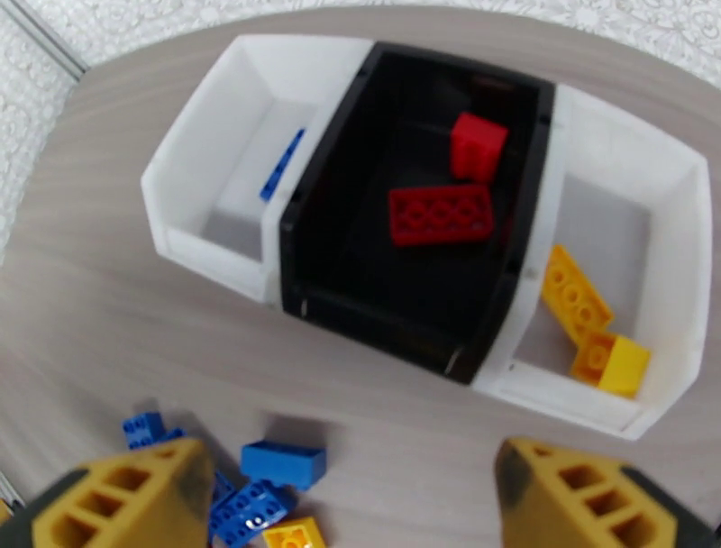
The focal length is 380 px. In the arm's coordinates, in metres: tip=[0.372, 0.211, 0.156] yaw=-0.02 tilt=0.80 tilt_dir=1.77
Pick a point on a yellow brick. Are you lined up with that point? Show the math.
Yellow brick: at (609, 362)
Going straight down, the gripper lands at: (410, 422)
Offset right in the picture ≈ 0.118 m
Offset up in the picture ≈ 0.024 m
Picture right, in the arm's axes = (cos(yaw), sin(yaw)) = (cos(-0.02), sin(-0.02)) = (1.000, -0.020)
Picture up, in the arm's axes = (-sin(yaw), cos(yaw)) = (0.020, 1.000)
Move = offset right × picture right + offset up × picture up = 0.118 × (1.000, -0.020) + 0.024 × (0.020, 1.000) = (0.118, 0.022) m
New position = tip + move = (0.372, 0.211) + (0.118, 0.022) = (0.490, 0.233) m
Length of the move = √(0.118² + 0.022²) = 0.120 m
Lined up (within 0.02 m)? 0.120 ≥ 0.02, so no
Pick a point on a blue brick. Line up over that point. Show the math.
Blue brick: at (278, 463)
Going straight down, the gripper lands at: (410, 422)
Offset right in the picture ≈ -0.075 m
Offset up in the picture ≈ -0.027 m
Picture right, in the arm's axes = (cos(yaw), sin(yaw)) = (cos(-0.02), sin(-0.02)) = (1.000, -0.020)
Picture up, in the arm's axes = (-sin(yaw), cos(yaw)) = (0.020, 1.000)
Move = offset right × picture right + offset up × picture up = -0.075 × (1.000, -0.020) + (-0.027) × (0.020, 1.000) = (-0.076, -0.025) m
New position = tip + move = (0.372, 0.211) + (-0.076, -0.025) = (0.296, 0.186) m
Length of the move = √((-0.076)² + (-0.025)²) = 0.080 m
Lined up before the move (within 0.02 m)? 0.080 ≥ 0.02, so no
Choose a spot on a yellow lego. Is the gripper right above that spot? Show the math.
Yellow lego: at (569, 294)
Going straight down, the gripper lands at: (410, 422)
Offset right in the picture ≈ 0.107 m
Offset up in the picture ≈ 0.071 m
Picture right, in the arm's axes = (cos(yaw), sin(yaw)) = (cos(-0.02), sin(-0.02)) = (1.000, -0.020)
Picture up, in the arm's axes = (-sin(yaw), cos(yaw)) = (0.020, 1.000)
Move = offset right × picture right + offset up × picture up = 0.107 × (1.000, -0.020) + 0.071 × (0.020, 1.000) = (0.108, 0.069) m
New position = tip + move = (0.372, 0.211) + (0.108, 0.069) = (0.480, 0.280) m
Length of the move = √(0.108² + 0.069²) = 0.128 m
Lined up (within 0.02 m)? 0.128 ≥ 0.02, so no
